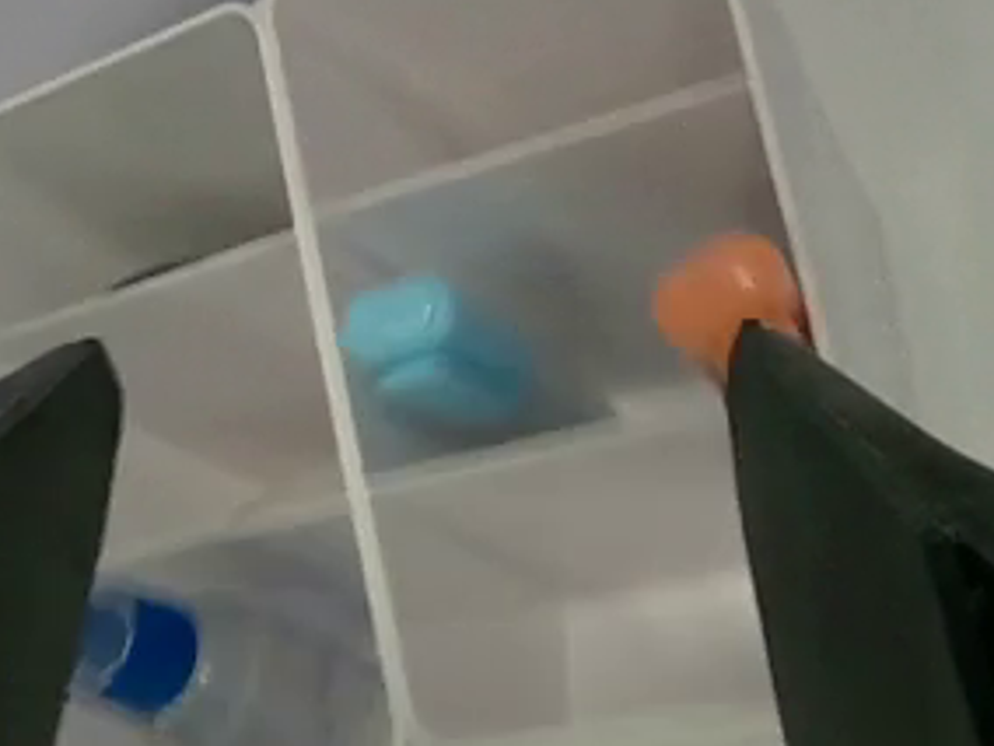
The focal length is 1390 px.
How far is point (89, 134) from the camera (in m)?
0.318
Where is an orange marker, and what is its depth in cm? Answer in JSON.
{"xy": [736, 281], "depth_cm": 23.6}
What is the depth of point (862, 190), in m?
0.345
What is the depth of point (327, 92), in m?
0.298
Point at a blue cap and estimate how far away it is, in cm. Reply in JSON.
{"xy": [138, 642], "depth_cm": 26.8}
